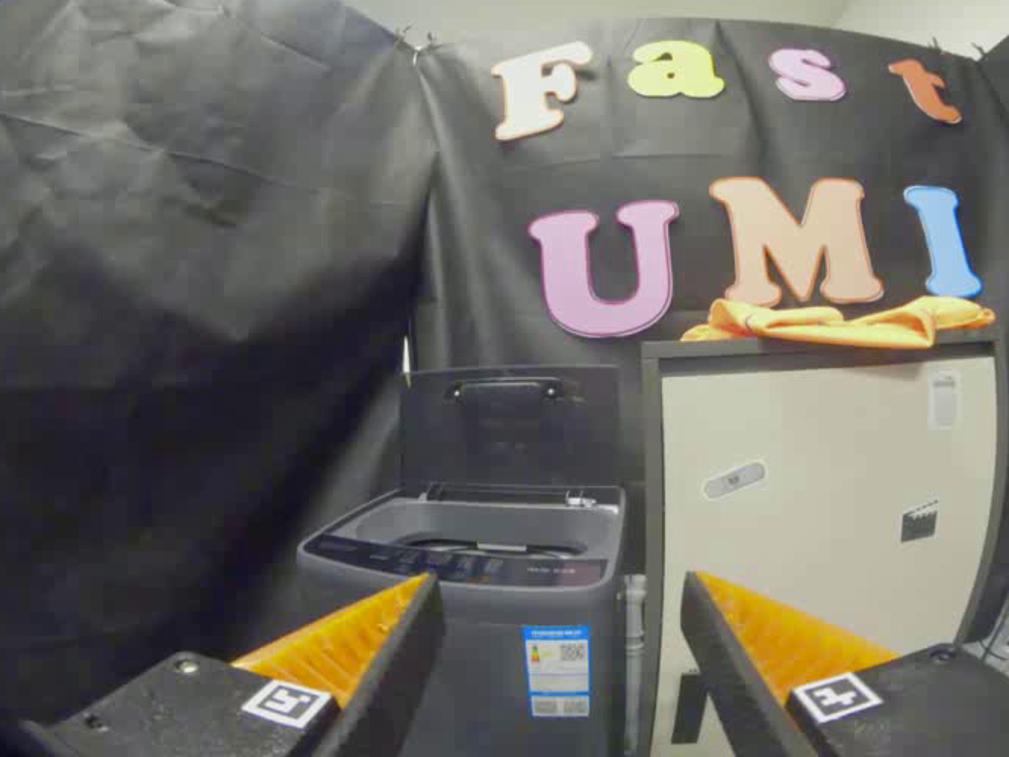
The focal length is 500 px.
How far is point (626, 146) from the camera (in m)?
0.942
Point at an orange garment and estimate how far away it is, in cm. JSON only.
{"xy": [903, 329], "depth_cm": 36.7}
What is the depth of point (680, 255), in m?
0.921
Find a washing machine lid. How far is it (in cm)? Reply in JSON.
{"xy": [506, 427], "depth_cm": 73.5}
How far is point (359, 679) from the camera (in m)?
0.076
